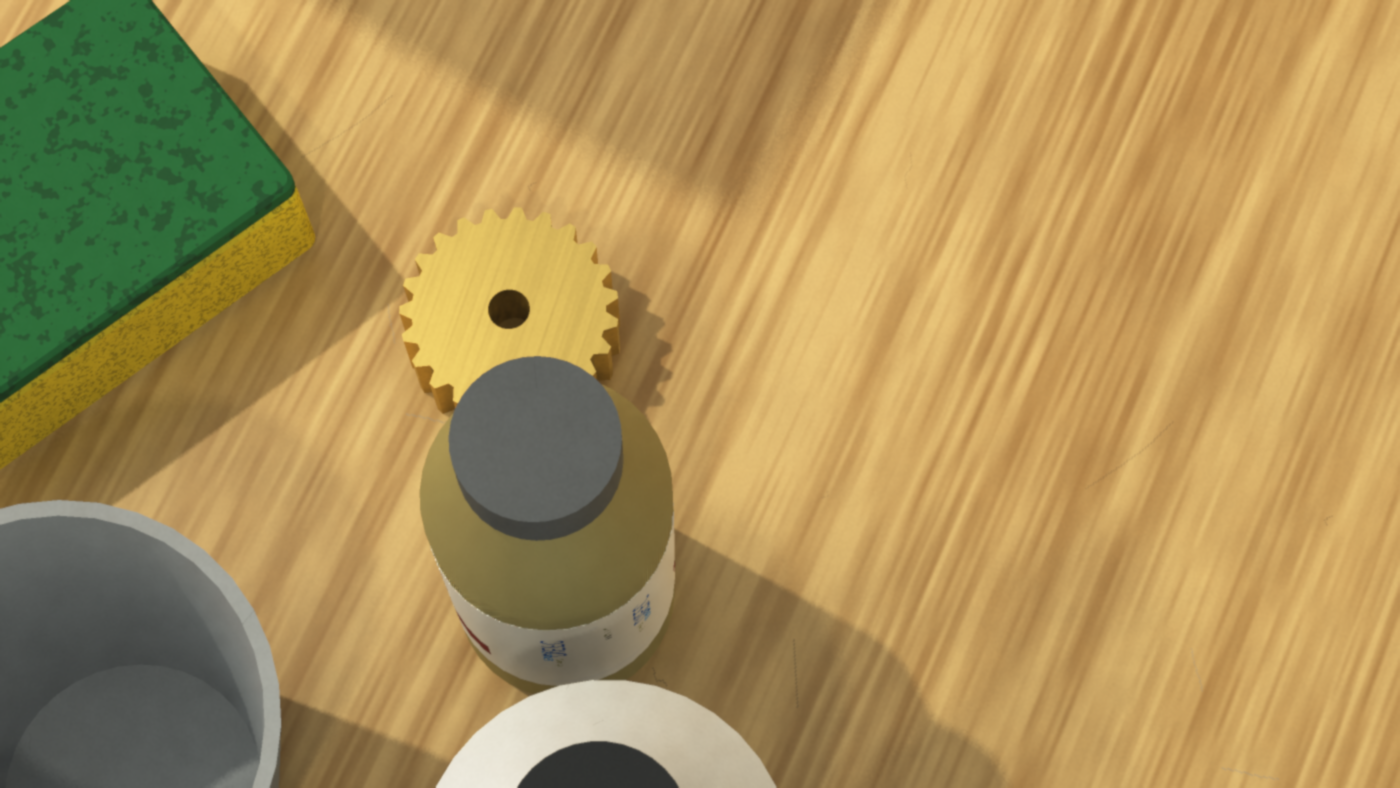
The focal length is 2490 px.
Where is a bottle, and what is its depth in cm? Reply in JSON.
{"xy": [552, 525], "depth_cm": 43.0}
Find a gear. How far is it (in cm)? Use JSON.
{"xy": [501, 289], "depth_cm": 54.4}
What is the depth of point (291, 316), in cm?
56.2
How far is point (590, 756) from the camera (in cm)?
39.7
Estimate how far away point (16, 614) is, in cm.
49.6
